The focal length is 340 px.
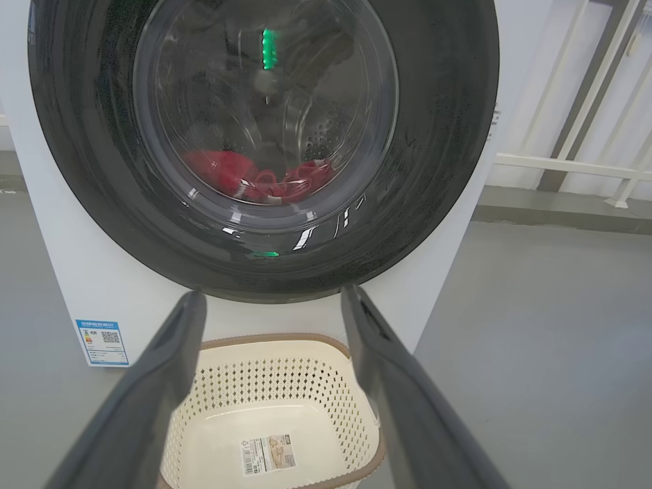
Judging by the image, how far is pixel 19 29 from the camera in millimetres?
271

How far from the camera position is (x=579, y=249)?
1.192m

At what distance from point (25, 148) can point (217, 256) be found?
0.243 m

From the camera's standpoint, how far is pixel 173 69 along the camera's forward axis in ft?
1.130

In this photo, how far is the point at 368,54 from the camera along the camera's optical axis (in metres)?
0.358

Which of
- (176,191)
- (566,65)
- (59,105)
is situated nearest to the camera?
(59,105)

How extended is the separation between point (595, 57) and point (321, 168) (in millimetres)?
1259

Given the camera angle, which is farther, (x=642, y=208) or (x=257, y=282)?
(x=642, y=208)

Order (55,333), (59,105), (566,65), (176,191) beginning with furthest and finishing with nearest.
(566,65), (55,333), (176,191), (59,105)

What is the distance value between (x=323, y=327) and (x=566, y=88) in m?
1.269

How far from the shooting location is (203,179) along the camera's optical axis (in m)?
0.437

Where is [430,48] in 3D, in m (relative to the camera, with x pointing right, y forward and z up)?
(0.099, 0.327, 0.187)

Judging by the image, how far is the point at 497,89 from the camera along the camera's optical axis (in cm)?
38.3

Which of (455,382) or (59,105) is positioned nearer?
(59,105)

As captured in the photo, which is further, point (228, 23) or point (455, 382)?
point (455, 382)

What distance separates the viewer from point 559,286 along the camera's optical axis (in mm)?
980

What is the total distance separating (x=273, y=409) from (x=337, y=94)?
0.466 m

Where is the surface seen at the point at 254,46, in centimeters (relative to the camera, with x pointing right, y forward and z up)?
(-7.7, 35.3, 21.5)

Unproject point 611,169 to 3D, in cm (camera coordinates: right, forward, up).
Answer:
(104.9, 132.9, 27.6)

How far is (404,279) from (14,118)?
1.690ft

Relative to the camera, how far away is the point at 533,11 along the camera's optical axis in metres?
0.346

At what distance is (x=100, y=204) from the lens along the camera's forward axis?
34.7 cm

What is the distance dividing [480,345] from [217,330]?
53.5cm
